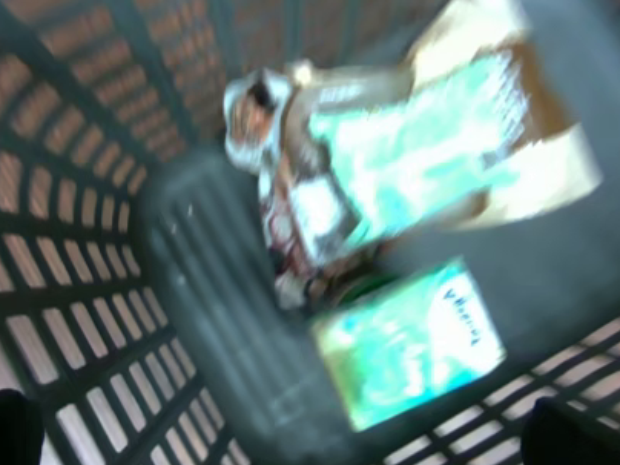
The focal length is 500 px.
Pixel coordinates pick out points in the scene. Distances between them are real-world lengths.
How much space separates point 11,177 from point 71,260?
0.053 meters

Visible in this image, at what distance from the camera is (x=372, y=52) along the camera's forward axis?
13.21 inches

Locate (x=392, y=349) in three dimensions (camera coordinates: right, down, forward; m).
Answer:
(0.036, 0.051, 0.221)

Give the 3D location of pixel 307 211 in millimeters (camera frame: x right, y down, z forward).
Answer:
(-2, -13, 301)

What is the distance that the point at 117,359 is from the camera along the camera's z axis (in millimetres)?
235

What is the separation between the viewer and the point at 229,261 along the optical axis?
331mm

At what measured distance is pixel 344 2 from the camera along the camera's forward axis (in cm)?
26.6

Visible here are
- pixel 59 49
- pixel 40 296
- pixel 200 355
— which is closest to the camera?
pixel 59 49

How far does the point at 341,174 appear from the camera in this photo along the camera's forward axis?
0.277 meters

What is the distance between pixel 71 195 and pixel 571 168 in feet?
1.033

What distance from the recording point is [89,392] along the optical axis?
201 mm

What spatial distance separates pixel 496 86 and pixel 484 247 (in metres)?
0.103

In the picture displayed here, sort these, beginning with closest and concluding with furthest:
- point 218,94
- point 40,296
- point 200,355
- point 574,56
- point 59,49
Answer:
point 59,49 → point 40,296 → point 218,94 → point 200,355 → point 574,56

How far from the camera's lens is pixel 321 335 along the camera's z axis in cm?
22.3

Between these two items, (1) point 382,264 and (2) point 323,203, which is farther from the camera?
(1) point 382,264

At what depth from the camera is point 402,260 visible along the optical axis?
1.102 ft

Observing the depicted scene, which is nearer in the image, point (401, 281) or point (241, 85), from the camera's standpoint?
point (401, 281)

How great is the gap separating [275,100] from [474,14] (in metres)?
0.144

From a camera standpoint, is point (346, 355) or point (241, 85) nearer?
point (346, 355)

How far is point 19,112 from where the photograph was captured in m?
0.188

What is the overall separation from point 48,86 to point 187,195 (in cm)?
14.9

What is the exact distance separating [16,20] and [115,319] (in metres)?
0.151

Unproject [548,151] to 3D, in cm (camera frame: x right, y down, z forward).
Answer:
(15.6, -5.3, 33.9)
